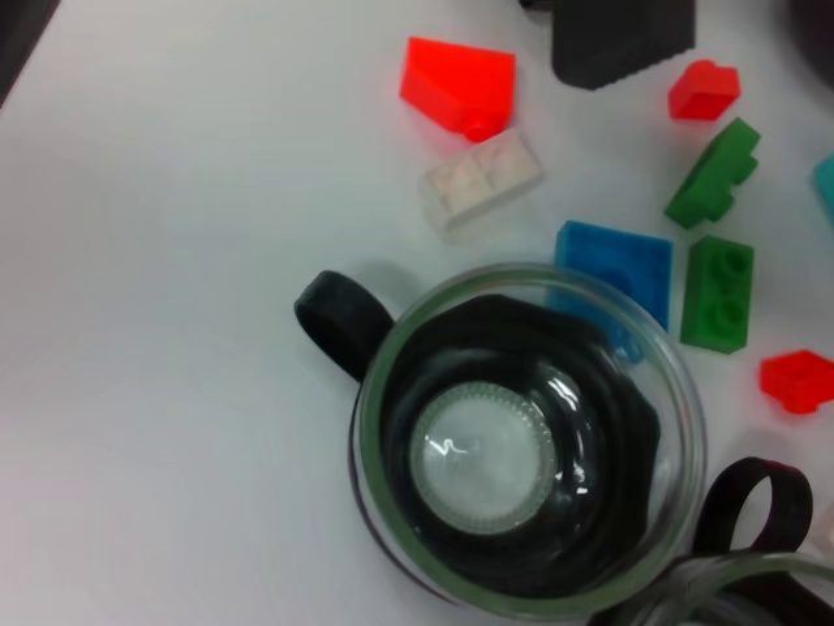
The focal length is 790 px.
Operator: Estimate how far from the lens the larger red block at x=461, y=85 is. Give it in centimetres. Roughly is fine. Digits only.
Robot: 22
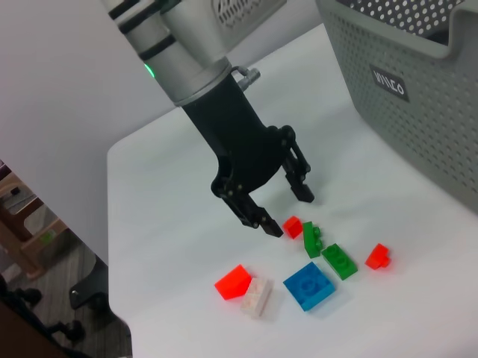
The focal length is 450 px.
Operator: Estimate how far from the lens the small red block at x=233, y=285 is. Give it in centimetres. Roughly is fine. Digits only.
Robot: 41
